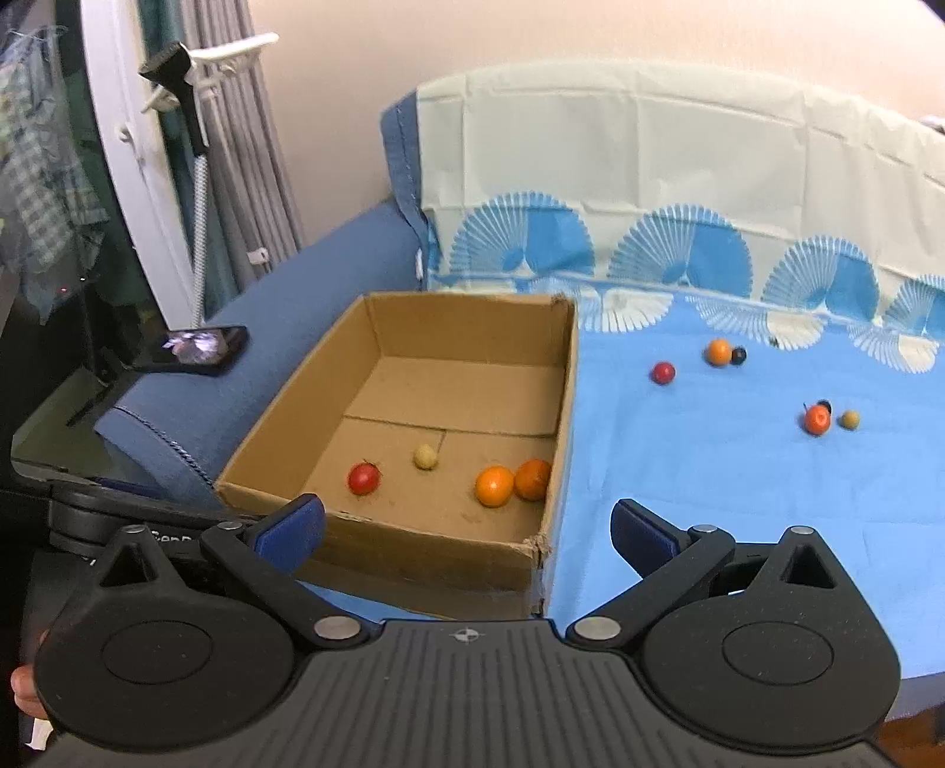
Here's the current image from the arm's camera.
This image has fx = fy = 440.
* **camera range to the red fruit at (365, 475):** 44.0 cm
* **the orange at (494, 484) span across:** 3.5 cm
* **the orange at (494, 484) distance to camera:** 40.5 cm
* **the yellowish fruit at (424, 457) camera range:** 46.5 cm
